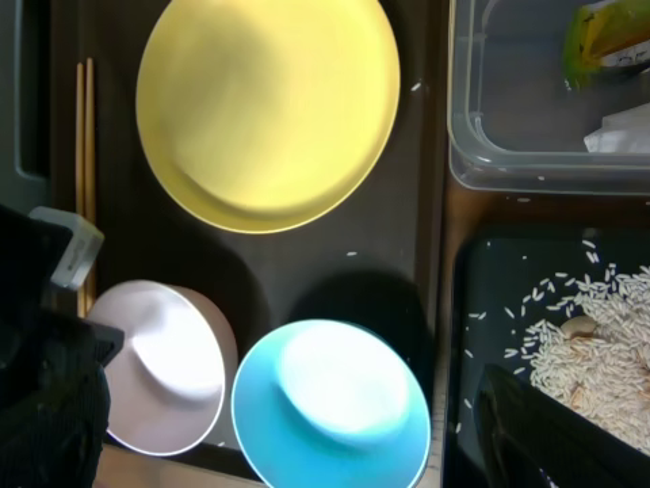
Prompt: what is distance of the bowl seen at (171,372) to the camera
I need it in cm.
Response: 34.3 cm

Prompt: What left-right shift would put the TCP in line with the bowl seen at (171,372), in cm?
Response: 9.1 cm to the left

